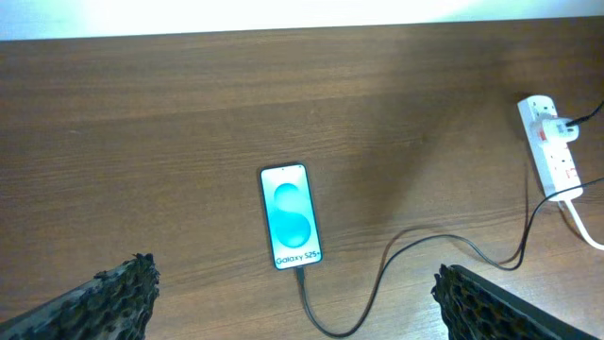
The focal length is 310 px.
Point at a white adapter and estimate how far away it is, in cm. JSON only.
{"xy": [548, 130], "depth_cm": 55.3}
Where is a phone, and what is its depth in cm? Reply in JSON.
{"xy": [294, 242], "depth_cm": 47.9}
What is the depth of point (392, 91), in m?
0.58
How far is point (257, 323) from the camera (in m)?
0.45
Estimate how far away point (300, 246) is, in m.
0.48
